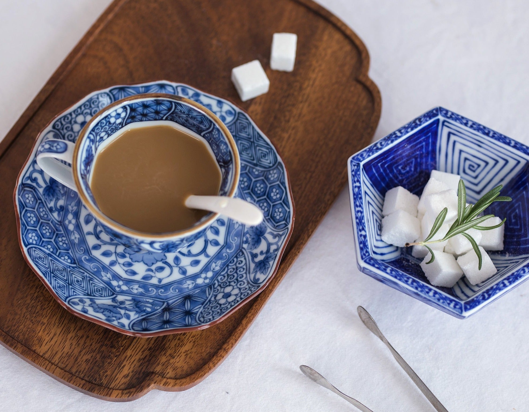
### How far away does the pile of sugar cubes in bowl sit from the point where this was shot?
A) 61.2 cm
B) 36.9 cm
B

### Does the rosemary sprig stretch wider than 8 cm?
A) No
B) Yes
A

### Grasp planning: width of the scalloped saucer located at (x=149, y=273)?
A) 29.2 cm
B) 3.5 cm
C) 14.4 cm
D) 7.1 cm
C

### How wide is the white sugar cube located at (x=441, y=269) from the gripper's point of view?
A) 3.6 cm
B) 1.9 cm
B

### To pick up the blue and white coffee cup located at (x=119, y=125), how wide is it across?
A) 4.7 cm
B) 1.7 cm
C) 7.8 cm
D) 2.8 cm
C

